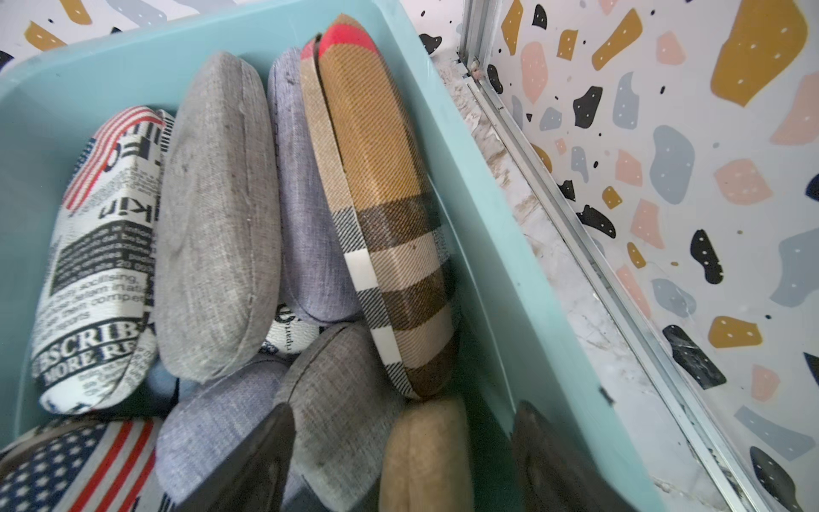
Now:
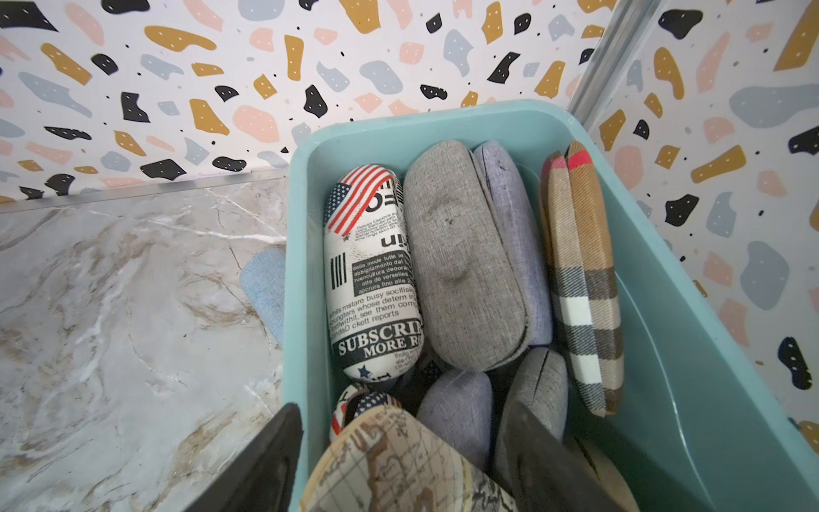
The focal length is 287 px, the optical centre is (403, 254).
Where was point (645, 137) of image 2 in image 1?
[544, 26]
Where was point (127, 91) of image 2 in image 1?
out of view
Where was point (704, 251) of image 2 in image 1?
[614, 151]
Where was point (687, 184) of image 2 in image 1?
[589, 73]
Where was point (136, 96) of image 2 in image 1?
out of view
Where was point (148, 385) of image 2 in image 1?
out of view
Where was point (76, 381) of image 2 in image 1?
out of view
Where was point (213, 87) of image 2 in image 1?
out of view
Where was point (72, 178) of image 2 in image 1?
out of view
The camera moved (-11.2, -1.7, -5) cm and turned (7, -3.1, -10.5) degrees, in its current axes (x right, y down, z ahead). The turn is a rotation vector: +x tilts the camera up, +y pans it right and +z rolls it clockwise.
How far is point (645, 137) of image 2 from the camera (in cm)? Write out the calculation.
Match in image 1: (544, 26)
Lens distortion: small, but non-square pixels can throw off triangulation
Depth ≈ 38.2 cm
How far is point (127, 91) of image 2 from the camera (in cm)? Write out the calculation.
Match in image 1: out of view, so can't triangulate
Depth ≈ 35.8 cm
